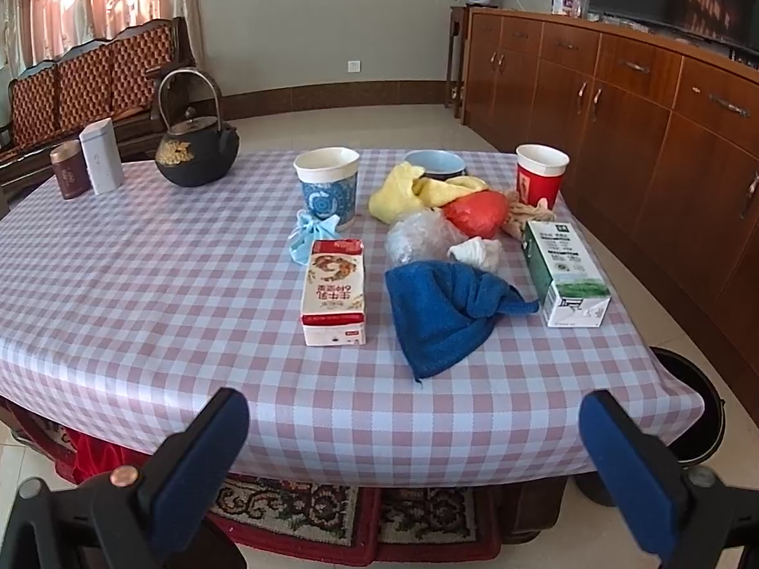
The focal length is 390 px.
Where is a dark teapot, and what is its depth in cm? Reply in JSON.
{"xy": [197, 150], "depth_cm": 51.7}
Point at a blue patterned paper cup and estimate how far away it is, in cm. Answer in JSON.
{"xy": [326, 173], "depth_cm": 40.3}
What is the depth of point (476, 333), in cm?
32.5
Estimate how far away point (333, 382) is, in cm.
28.8
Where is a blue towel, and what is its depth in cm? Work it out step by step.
Location: (448, 307)
Endpoints: (395, 330), (501, 279)
Size in pixels = √((501 − 395)² + (330 − 279)²) = 118 px
Physical size ≈ 10.1 cm
Depth = focal length × physical size ÷ size in pixels = 390 × 10.1 ÷ 118 = 33.4 cm
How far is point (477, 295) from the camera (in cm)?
32.4
